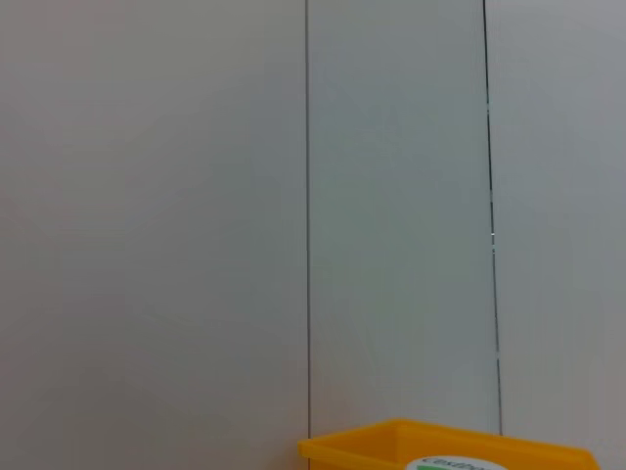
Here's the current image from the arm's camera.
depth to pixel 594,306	30.6in
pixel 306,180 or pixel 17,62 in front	Pixel 17,62
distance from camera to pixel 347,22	24.4in
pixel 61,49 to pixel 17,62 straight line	1.2in
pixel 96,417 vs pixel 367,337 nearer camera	Pixel 96,417
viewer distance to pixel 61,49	15.7in
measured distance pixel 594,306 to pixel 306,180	17.8in
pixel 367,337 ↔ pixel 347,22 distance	12.8in
